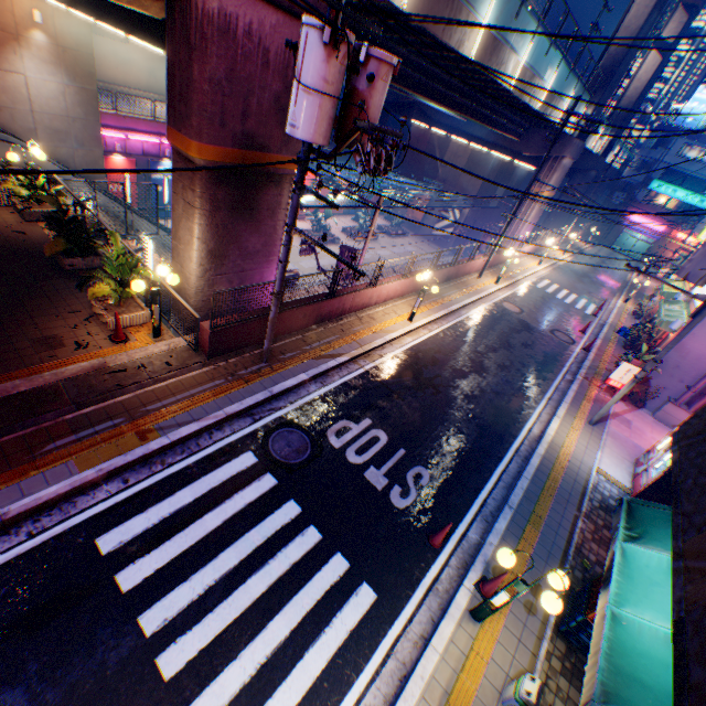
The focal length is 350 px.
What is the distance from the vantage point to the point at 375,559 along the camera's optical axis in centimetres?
726

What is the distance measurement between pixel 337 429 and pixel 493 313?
44.6 feet

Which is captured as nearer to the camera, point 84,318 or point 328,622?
point 328,622

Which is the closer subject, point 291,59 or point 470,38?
point 291,59

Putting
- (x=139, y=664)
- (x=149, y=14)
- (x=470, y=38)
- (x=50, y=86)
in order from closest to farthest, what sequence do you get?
1. (x=139, y=664)
2. (x=149, y=14)
3. (x=470, y=38)
4. (x=50, y=86)

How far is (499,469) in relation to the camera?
10.3 metres

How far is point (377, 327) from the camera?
14.3 m

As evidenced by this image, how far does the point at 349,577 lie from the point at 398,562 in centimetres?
115

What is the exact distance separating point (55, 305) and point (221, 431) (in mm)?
6018

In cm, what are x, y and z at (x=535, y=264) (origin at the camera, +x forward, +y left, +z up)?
(3089, -1598, 777)

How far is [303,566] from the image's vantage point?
6.76 m

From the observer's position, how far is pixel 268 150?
9.32 metres

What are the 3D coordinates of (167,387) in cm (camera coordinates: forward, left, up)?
(882, 464, -87)

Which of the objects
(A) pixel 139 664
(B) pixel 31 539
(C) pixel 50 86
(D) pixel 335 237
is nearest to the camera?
(A) pixel 139 664

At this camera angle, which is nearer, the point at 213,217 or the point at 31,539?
the point at 31,539

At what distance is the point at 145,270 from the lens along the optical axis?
334 inches

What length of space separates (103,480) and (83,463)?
487 mm

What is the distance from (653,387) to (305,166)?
1684 cm

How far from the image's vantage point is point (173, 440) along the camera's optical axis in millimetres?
7770

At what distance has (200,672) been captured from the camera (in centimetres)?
523

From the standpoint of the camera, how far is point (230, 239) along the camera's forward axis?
33.2 ft

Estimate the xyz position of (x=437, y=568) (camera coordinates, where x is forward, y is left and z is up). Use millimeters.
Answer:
(7492, -1791, -4577)

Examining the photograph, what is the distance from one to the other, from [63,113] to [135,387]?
19645mm
